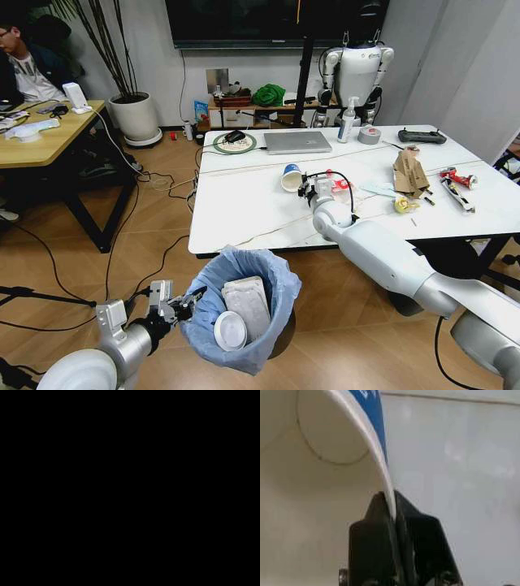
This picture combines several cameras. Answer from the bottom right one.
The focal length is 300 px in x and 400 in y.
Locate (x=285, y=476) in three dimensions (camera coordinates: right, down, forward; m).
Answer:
(-0.061, -0.005, 0.169)

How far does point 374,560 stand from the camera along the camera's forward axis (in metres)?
0.10

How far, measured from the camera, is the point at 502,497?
22.6 centimetres

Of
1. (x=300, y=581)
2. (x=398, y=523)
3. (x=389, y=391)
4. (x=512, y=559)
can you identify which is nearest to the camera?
(x=398, y=523)

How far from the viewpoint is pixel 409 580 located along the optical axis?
3.86 inches

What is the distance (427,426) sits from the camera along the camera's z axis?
271mm

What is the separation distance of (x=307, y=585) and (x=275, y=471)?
0.05 m

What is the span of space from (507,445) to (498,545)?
0.10m

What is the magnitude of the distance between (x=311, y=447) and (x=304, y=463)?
13 mm

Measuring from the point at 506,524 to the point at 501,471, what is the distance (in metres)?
0.05

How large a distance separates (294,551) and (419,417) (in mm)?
163

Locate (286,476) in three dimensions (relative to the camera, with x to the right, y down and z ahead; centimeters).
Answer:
(-6.1, -0.5, 17.0)

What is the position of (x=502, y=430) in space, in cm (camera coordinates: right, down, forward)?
(10.1, -3.9, 28.8)

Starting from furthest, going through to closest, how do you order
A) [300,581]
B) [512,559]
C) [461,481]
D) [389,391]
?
[389,391]
[461,481]
[512,559]
[300,581]

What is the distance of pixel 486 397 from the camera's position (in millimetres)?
325

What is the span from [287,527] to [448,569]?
3.84 inches

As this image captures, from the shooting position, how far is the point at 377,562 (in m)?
0.10

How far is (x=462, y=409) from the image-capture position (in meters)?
0.30

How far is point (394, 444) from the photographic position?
0.806 feet

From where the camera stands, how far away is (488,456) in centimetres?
25.6

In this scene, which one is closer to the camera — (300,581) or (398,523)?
(398,523)

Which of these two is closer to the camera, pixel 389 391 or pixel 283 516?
pixel 283 516

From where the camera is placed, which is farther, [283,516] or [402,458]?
[402,458]
